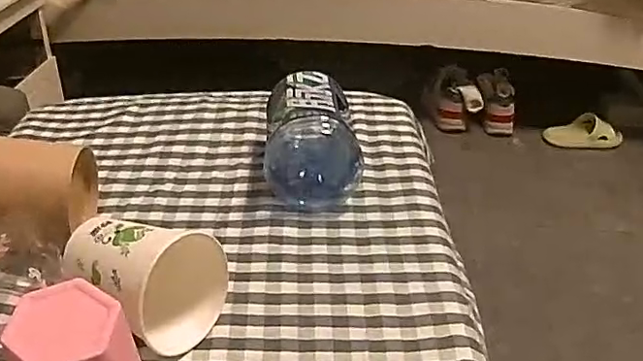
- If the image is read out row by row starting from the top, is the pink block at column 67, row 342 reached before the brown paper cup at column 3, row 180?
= no
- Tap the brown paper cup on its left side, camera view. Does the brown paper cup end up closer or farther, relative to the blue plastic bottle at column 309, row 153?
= closer
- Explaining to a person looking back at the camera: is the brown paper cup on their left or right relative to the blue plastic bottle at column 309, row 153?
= right
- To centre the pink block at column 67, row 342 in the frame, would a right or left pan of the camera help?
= left
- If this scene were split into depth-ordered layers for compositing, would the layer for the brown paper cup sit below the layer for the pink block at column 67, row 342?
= yes
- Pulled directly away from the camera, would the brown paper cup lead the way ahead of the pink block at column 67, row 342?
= yes
